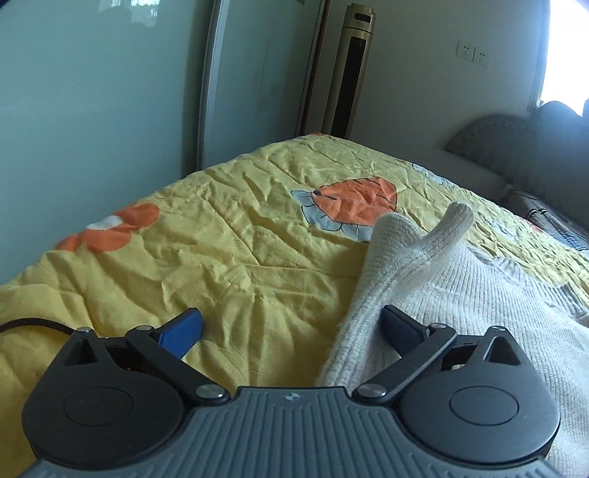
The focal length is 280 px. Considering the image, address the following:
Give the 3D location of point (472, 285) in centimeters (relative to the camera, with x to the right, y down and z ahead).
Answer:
(14.4, 3.2, 18.3)

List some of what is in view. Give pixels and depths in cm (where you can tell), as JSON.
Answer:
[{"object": "pale green wardrobe", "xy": [92, 92], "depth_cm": 36.8}, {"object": "tall gold fan heater", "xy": [349, 70], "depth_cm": 96.3}, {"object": "black cable", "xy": [33, 323]}, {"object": "cream ribbed knit sweater", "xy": [460, 294], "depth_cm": 17.1}, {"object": "yellow quilt", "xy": [228, 242], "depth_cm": 20.3}]

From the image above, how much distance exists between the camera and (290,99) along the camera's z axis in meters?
1.141

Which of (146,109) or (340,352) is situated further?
(146,109)

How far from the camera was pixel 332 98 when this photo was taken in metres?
1.061

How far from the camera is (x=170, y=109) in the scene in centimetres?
59.0

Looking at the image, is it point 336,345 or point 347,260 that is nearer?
point 336,345

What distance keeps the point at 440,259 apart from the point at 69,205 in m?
0.616

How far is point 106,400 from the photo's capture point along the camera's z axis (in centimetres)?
4.8

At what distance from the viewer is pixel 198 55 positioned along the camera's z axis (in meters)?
0.573

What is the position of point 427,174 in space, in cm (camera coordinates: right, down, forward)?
(30.0, -15.4, 53.7)

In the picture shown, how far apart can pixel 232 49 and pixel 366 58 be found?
0.622 m

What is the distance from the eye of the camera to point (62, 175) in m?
0.384

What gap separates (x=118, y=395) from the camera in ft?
0.169

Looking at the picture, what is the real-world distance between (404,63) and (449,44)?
0.272m

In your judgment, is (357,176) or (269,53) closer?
(357,176)

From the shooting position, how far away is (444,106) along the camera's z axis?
3.412 feet

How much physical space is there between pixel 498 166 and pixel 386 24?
0.883m
